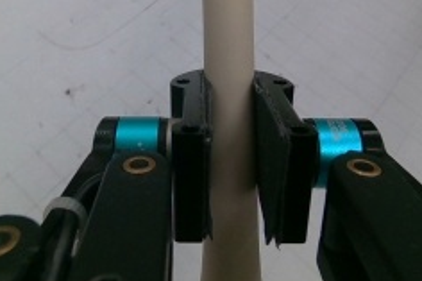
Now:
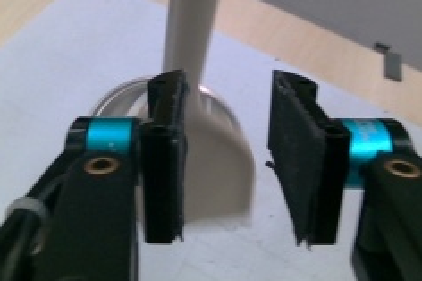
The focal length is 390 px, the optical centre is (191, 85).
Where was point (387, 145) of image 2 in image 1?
on the gripper
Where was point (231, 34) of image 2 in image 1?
out of view
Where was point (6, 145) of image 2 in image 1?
out of view
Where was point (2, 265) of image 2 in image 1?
on the gripper
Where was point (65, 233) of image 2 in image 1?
on the gripper
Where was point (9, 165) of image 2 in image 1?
out of view
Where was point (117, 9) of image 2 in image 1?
out of view
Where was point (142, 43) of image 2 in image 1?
out of view
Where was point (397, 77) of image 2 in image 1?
out of view
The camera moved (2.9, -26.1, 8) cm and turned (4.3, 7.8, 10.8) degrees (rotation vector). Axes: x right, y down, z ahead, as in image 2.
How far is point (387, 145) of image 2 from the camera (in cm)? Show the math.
Match in image 1: it moves with the camera, so can't triangulate
Depth by eye ≈ 7.9 cm
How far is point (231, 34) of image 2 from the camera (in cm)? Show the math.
Match in image 1: out of view, so can't triangulate
Depth by eye ≈ 46.7 cm
